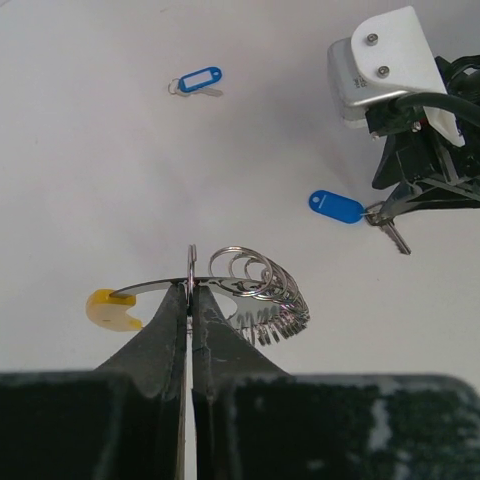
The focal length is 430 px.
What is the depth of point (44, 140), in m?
0.49
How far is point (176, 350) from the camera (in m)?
0.09
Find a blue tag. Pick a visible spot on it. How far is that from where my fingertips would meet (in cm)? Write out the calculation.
Where the fingertips would meet: at (189, 293), depth ≈ 14.9 cm
Blue tag: at (332, 205), depth ≈ 38.2 cm
Ahead = object depth − fingertip depth = 38.2 − 14.9 = 23.3 cm
Right of the fingertips ≈ 12.3 cm
Down from the fingertips ≈ -5.1 cm
Total distance = √(ahead² + right² + down²) = √(23.3² + 12.3² + (-5.1)²) = 26.8 cm
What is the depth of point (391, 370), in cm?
32.8
